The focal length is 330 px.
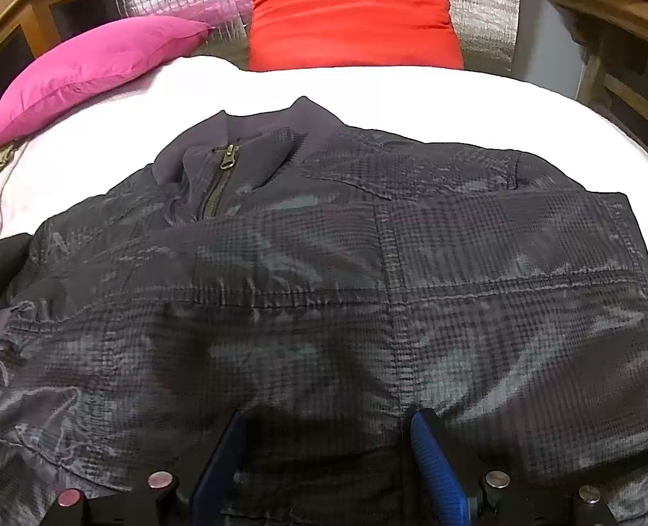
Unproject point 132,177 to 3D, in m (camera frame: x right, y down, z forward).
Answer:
(-0.186, -0.092, 0.282)

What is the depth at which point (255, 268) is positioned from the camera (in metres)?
0.145

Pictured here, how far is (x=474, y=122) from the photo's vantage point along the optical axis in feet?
1.066

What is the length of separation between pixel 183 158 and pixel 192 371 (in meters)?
0.218

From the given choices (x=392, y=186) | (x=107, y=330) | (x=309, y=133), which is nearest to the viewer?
(x=107, y=330)

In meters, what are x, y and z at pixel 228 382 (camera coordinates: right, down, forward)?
(-0.037, 0.045, 0.118)

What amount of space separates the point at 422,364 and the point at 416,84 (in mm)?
422

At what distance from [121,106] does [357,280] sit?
47.3 centimetres

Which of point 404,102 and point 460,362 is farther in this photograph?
point 404,102

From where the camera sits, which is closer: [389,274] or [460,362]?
[460,362]

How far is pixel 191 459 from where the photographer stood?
0.240 feet

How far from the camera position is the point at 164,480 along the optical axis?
2.45 inches

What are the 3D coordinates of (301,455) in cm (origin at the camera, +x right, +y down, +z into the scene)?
(-0.8, 6.7, 10.2)

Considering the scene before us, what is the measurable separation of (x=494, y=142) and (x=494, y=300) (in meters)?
0.240

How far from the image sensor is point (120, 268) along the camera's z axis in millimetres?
151

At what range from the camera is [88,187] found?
14.70 inches

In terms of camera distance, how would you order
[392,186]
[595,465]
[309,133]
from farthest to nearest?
1. [309,133]
2. [392,186]
3. [595,465]

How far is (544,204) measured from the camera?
0.157m

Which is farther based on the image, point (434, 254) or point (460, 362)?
point (434, 254)

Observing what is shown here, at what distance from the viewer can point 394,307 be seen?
5.23 inches

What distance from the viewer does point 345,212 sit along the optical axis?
6.65 inches

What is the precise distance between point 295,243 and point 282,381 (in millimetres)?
65

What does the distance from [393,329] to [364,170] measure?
12.8cm
